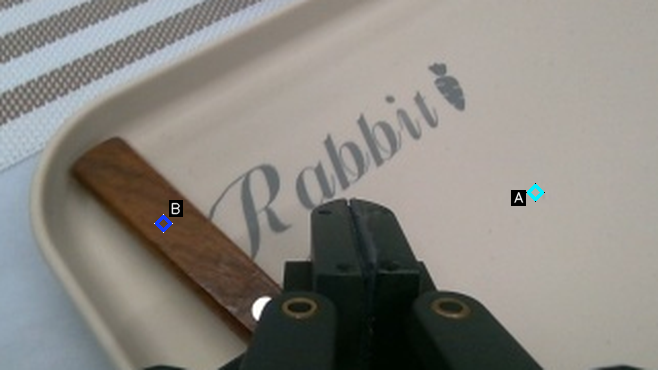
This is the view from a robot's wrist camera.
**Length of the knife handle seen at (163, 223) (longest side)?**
5.8cm

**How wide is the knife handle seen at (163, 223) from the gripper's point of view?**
1.5cm

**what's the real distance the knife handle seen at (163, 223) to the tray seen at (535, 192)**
10.6cm

